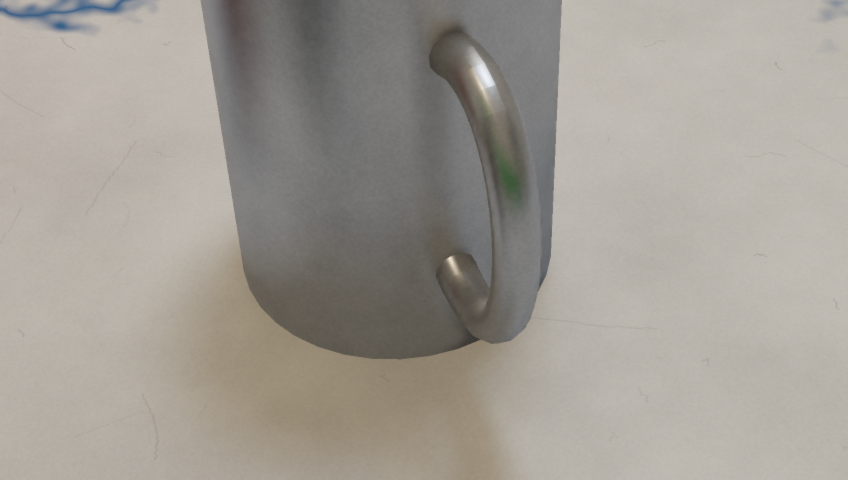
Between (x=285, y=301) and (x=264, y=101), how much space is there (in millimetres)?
62

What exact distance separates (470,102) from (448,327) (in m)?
0.084

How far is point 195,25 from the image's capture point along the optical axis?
45.4cm

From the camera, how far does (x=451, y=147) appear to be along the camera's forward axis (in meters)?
0.307

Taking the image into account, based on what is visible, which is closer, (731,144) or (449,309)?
(449,309)

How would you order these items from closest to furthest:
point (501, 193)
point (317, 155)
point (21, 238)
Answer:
point (501, 193), point (317, 155), point (21, 238)

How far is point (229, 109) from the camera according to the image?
321mm

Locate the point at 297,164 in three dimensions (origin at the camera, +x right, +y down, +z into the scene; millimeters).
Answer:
(-27, -16, 312)

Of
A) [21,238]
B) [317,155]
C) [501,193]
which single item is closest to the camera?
[501,193]

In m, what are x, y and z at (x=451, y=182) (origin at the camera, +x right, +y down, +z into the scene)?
(0.006, -0.012, 0.314)

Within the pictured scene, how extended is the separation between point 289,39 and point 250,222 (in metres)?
0.065

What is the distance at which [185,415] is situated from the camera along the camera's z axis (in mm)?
338

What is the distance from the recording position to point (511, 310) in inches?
11.57

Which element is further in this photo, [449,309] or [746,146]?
[746,146]

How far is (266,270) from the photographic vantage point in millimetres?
347

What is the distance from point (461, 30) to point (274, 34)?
3.8 cm

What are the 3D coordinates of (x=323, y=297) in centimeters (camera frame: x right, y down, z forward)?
(-2.4, 1.3, 33.9)

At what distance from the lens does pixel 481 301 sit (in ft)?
1.037

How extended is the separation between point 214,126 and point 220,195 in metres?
0.031

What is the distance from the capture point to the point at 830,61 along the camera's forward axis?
16.96 inches

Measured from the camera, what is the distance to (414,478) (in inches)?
12.69

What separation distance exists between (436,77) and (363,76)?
0.015 m
